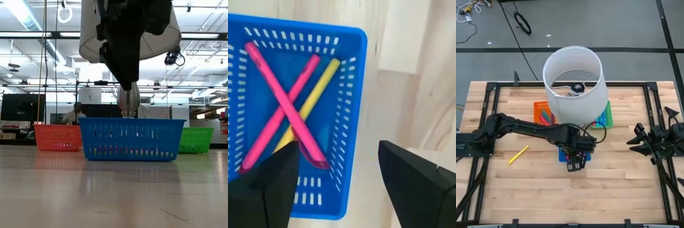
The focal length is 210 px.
Work out how far the blue slotted plastic tray near (x=230, y=75) is from the camera's viewpoint.
16.9 cm.
how much do we shift the wrist sideways to center the fingers on the blue slotted plastic tray near (x=230, y=75)
Estimate: 8.6 cm left.
As viewed from the wrist camera, by how much is the blue slotted plastic tray near (x=230, y=75) above or below the gripper's line?
Looks like 2.9 cm up.
